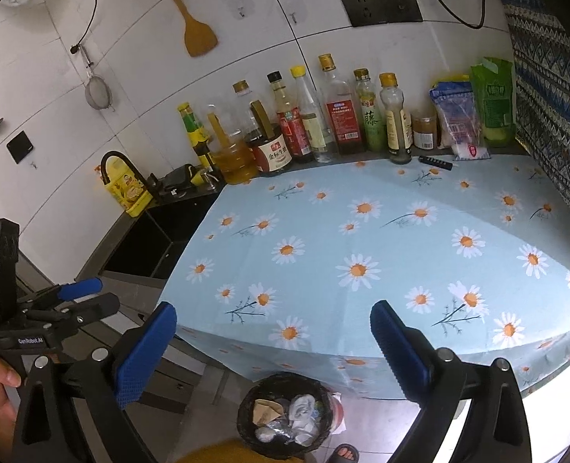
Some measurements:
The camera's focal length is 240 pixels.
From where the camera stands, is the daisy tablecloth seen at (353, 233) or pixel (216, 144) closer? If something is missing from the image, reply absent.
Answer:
the daisy tablecloth seen at (353, 233)
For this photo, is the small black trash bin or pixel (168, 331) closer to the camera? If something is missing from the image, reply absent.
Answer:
pixel (168, 331)
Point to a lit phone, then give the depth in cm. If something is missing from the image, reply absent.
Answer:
absent
